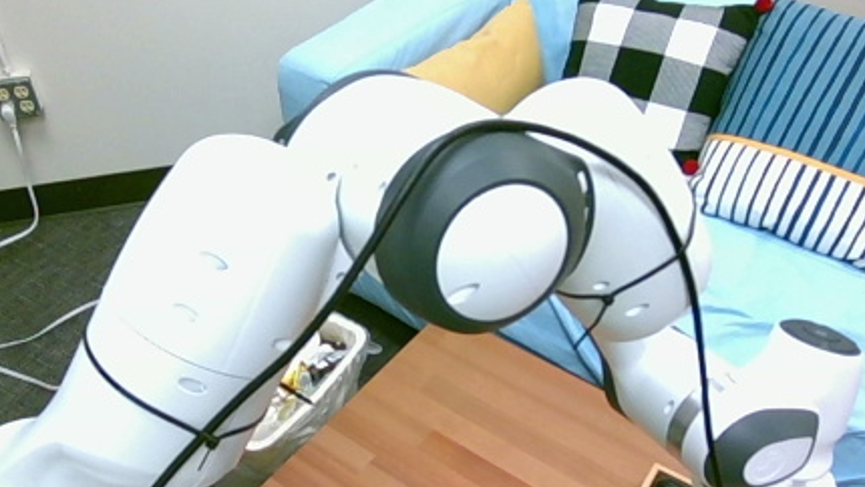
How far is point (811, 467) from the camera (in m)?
0.710
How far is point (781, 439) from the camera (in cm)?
64.0
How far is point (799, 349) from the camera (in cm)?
66.4
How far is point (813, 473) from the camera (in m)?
0.712
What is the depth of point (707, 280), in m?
0.519
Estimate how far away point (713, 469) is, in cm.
65.6
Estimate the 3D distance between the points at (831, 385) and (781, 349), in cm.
4.9
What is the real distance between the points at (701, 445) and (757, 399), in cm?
5.8
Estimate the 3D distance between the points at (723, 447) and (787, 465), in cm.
6.5
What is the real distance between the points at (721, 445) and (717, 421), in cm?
2.0
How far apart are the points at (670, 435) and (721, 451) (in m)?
0.051
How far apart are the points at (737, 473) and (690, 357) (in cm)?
11.1
